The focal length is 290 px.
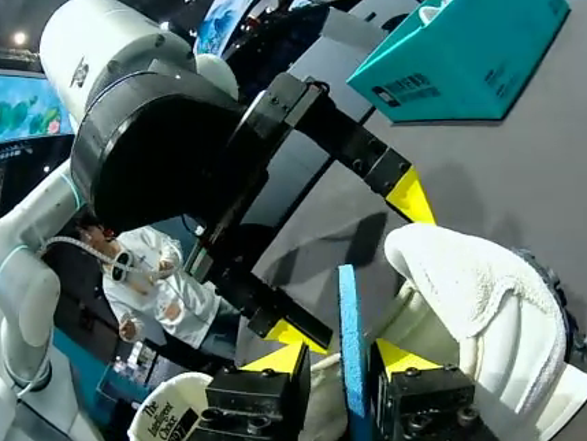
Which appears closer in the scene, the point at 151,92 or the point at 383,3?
the point at 151,92

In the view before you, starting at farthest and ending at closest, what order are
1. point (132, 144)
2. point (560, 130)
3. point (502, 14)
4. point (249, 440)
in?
point (502, 14), point (560, 130), point (132, 144), point (249, 440)

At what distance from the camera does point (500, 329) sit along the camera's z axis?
6.6cm

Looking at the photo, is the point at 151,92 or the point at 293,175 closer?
the point at 151,92

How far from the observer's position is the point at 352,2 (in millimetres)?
2131

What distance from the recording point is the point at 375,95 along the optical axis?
516mm

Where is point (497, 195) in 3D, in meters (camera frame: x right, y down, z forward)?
(0.180, -0.026, 0.213)

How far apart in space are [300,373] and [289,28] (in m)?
2.878

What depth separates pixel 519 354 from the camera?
6.3 centimetres

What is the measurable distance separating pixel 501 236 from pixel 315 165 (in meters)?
2.478

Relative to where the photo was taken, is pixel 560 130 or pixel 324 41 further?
pixel 324 41

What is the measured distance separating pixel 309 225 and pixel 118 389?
6.702 feet

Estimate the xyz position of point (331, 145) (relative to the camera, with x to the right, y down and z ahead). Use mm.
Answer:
(18, -36, 135)

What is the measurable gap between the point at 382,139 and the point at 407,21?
11.71 inches

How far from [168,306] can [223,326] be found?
0.305 m

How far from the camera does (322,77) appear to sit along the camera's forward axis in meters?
2.356

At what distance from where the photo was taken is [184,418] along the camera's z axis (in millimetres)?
113

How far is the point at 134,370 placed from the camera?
343.2 centimetres

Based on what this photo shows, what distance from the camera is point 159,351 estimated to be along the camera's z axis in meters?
2.866

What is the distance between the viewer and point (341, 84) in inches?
94.13

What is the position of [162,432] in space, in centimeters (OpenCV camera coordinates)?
(-6.5, 9.3, 9.7)

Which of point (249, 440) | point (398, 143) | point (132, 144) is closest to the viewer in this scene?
point (249, 440)

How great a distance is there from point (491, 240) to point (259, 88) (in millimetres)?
2631
